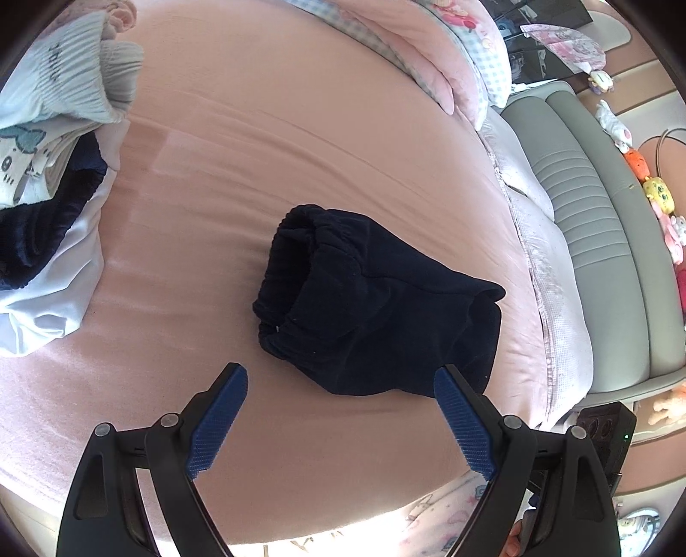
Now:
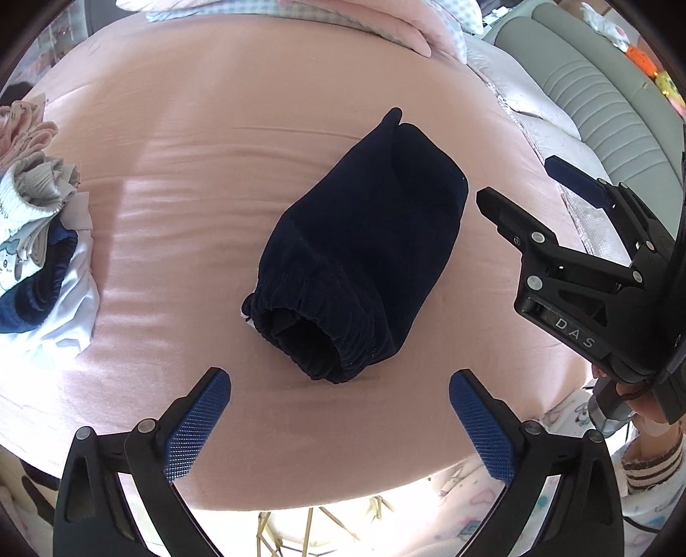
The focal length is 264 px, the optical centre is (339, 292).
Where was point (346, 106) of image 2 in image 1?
[365, 130]
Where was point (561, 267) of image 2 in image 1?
moved
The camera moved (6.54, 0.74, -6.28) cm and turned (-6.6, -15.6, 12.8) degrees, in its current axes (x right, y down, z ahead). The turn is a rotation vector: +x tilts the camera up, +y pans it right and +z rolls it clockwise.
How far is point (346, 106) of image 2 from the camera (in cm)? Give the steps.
In image 1: (365, 130)
Lens distortion: too large to triangulate
Estimated depth ≈ 41.8 cm
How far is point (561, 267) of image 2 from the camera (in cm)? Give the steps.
In image 1: it moved, so can't triangulate
Estimated depth ≈ 15.6 cm
